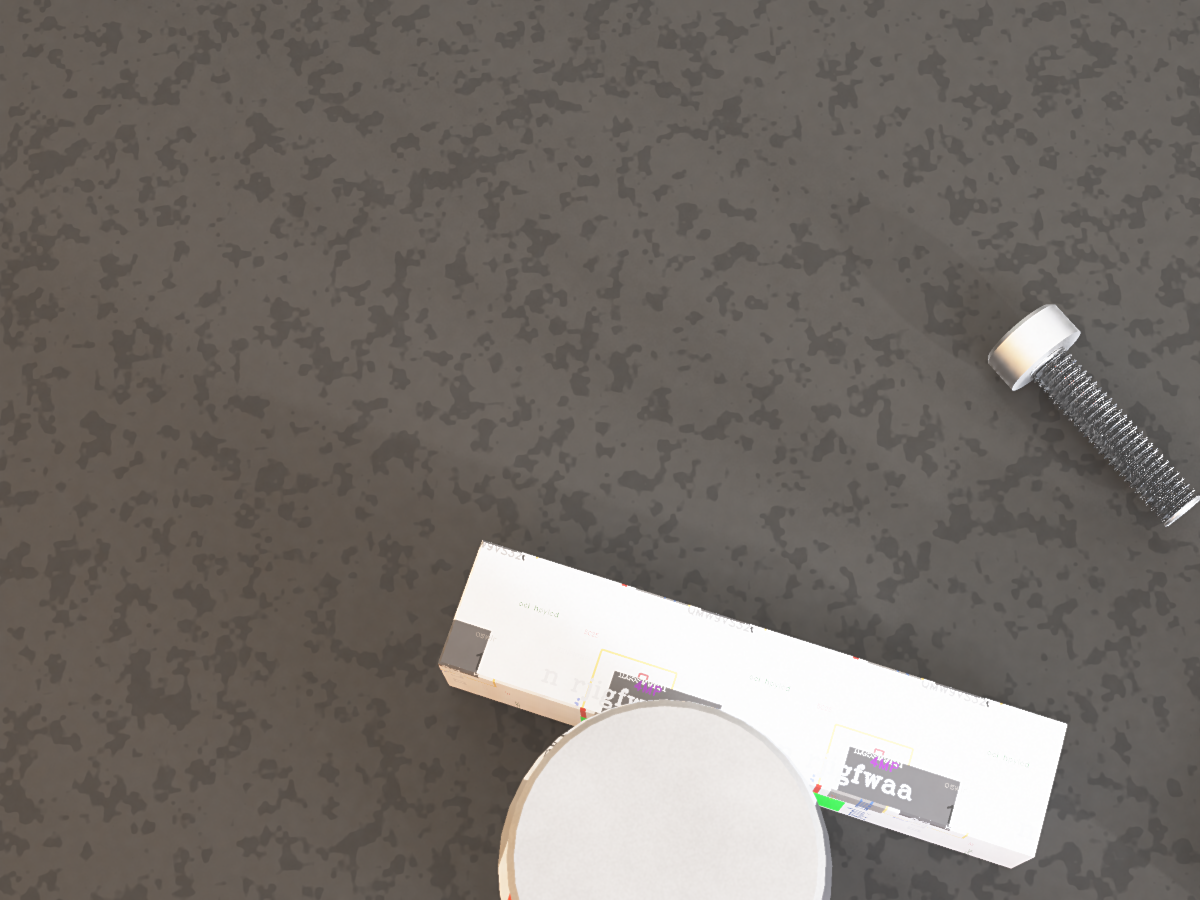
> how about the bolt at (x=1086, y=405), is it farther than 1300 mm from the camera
No
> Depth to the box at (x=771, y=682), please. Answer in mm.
By my estimate, the box at (x=771, y=682) is 564 mm from the camera.
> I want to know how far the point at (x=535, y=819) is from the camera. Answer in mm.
Relative to the camera, the point at (x=535, y=819) sits at a depth of 444 mm.
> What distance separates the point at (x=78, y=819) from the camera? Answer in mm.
The point at (x=78, y=819) lies at roughly 593 mm from the camera.
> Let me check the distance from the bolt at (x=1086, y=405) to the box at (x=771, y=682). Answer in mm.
From the bolt at (x=1086, y=405) to the box at (x=771, y=682) it is 149 mm.
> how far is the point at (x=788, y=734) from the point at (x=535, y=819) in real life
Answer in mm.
A string stretched from the point at (x=535, y=819) to the point at (x=788, y=734) would measure 137 mm.
